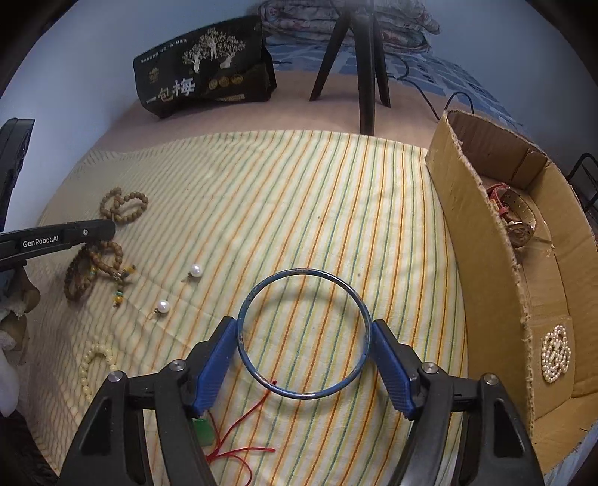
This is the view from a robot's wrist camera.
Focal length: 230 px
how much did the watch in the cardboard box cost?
Can't tell from a photo
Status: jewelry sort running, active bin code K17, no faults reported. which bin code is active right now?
The active bin code is K17.
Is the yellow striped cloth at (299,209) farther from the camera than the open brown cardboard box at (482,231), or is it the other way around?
the yellow striped cloth
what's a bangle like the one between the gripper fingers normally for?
It's worn around the wrist as jewelry.
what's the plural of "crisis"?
Crises
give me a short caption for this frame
Gripper holding a bangle over striped cloth
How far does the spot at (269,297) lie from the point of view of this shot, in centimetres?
13.2 cm
